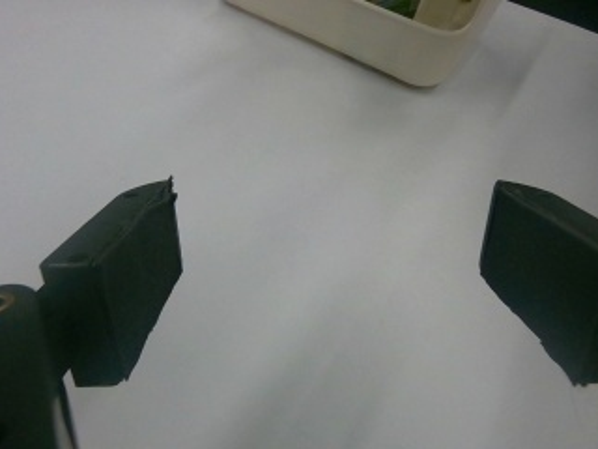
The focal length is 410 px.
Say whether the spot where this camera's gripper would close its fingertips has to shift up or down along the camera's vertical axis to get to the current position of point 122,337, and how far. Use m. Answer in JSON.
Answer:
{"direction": "down", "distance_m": 0.026}

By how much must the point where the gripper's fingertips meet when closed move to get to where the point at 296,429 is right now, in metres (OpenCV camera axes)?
(-0.007, 0.087, 0.054)

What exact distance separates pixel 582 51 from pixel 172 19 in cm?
38.0

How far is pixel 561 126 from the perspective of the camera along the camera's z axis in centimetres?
30.6

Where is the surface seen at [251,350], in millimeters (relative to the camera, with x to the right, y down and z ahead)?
(-21, 56, 179)

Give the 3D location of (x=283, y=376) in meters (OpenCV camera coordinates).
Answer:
(-0.007, 0.066, 0.174)

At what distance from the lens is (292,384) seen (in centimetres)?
17.2

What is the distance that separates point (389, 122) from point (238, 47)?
0.448 ft

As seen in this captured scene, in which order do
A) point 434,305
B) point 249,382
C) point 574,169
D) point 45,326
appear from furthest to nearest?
point 574,169
point 434,305
point 249,382
point 45,326

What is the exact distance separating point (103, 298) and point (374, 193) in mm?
194

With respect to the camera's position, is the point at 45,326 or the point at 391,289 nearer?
the point at 45,326

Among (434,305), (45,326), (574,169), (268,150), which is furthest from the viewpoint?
(574,169)

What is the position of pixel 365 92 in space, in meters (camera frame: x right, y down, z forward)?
(0.050, -0.099, 0.305)

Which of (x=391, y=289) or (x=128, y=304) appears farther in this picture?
(x=391, y=289)

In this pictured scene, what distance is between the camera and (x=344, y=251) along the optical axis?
217 millimetres

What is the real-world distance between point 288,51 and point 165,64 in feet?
0.318

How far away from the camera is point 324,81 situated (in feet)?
1.010

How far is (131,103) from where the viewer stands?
269 millimetres

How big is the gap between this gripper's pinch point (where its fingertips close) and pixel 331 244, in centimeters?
11.2

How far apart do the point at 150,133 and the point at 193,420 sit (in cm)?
17.1

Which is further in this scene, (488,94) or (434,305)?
(488,94)

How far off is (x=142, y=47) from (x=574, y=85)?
35.9 cm

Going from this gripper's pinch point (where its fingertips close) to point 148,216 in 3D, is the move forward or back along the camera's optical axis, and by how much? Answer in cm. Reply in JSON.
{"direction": "back", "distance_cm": 2.2}

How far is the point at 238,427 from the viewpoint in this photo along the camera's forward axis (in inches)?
6.32

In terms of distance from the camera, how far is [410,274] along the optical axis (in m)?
0.212

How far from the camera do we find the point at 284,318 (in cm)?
19.0

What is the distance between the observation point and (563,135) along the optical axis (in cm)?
30.0
